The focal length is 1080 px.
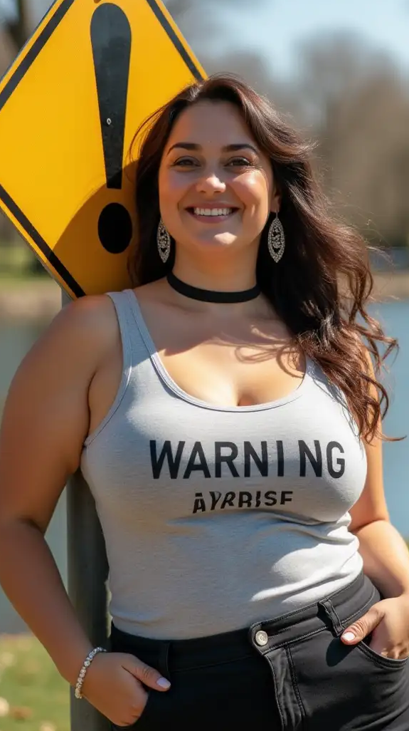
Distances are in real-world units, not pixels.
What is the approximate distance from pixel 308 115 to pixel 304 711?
61.5 metres

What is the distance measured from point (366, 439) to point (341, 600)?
0.39m

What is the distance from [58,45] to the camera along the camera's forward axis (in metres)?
2.38

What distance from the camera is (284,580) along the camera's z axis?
220 centimetres

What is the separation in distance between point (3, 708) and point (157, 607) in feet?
10.3

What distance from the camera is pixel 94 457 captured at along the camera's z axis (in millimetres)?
2166

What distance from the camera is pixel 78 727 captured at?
2.44 metres

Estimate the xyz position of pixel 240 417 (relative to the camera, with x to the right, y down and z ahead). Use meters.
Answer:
(0.07, 0.11, 2.21)

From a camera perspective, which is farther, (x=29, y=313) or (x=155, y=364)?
(x=29, y=313)

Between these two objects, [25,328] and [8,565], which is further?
[25,328]

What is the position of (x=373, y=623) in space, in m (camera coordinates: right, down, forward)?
(0.37, 0.56, 2.34)

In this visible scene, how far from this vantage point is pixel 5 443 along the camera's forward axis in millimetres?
2213

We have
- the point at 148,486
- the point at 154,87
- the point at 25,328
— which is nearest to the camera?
the point at 148,486

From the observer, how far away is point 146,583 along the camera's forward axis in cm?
218

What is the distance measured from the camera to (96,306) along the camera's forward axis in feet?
7.56

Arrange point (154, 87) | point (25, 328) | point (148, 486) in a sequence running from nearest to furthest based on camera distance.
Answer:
point (148, 486) → point (154, 87) → point (25, 328)

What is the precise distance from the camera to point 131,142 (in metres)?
2.55

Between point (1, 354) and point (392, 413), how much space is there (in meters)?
9.33

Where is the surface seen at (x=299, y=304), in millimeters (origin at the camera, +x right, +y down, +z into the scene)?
(230, -148, 2625)

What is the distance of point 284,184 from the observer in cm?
261

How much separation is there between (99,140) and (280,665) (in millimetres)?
1227

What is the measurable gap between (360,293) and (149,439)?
93 cm

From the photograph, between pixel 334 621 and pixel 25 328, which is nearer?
pixel 334 621
